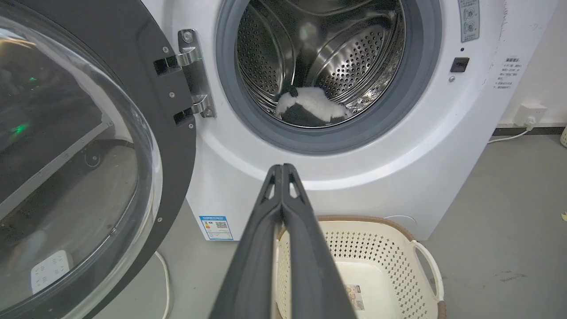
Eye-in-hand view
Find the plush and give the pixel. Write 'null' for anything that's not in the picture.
(312, 106)
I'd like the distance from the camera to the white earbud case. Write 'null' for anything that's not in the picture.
null
